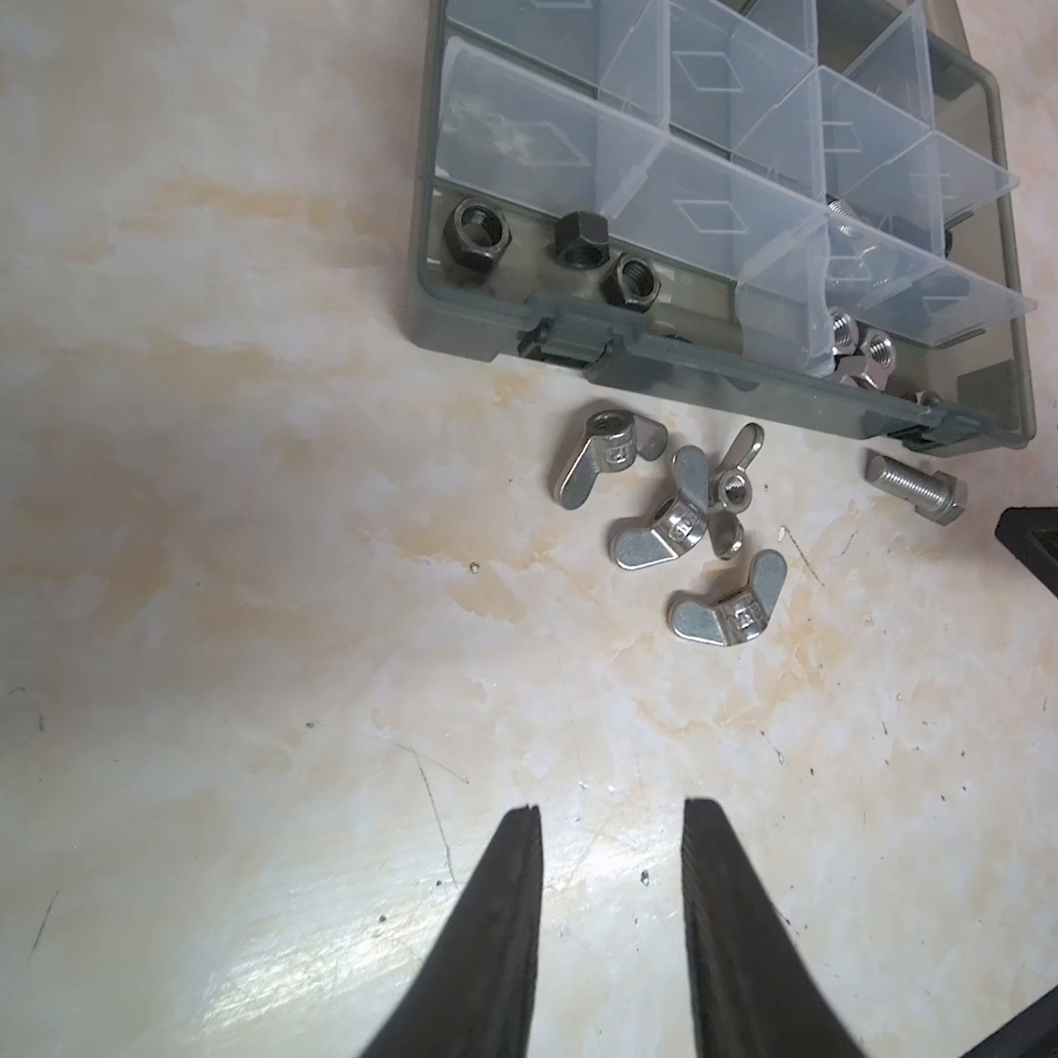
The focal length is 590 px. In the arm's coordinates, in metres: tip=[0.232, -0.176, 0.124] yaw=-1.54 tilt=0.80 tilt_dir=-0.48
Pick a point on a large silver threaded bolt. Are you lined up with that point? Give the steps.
Large silver threaded bolt: at (936, 494)
Where the gripper would land, going straight down: (449, 745)
Gap right in the image ~ 0.236 m
Gap up in the image ~ 0.099 m
Image right, in the arm's axes = (cos(yaw), sin(yaw)) = (cos(-1.54), sin(-1.54)) = (0.031, -1.000)
Image up, in the arm's axes = (-sin(yaw), cos(yaw)) = (1.000, 0.031)
Move = gap right * image right + gap up * image up = 0.236 * (0.031, -1.000) + 0.099 * (1.000, 0.031) = (0.106, -0.233) m
Goal = tip + move = (0.232, -0.176) + (0.106, -0.233) = (0.338, -0.409) m
Length of the move = sqrt(0.106**2 + (-0.233)**2) = 0.256 m
Lined up (within 0.02 m)? 0.256 >= 0.02, so no
